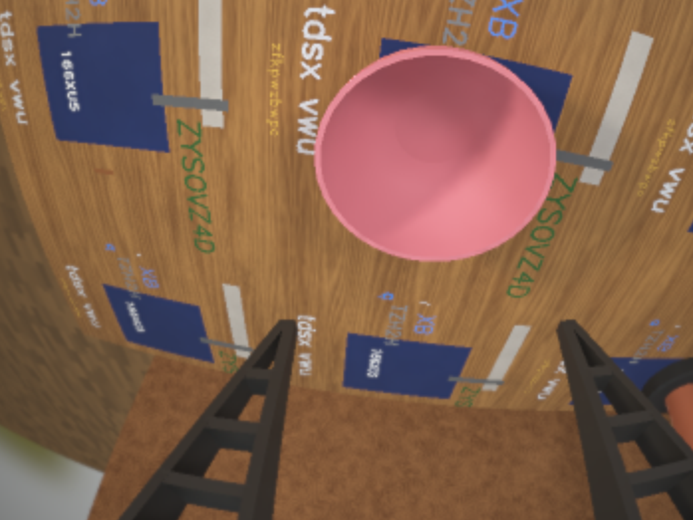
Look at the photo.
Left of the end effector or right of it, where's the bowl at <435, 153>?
right
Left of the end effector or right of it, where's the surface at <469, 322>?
right
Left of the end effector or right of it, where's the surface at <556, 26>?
right
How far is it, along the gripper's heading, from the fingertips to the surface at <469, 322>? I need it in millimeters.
160 millimeters
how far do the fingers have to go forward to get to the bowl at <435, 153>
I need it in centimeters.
16.0 centimeters
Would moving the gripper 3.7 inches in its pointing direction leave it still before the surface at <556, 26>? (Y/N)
Y
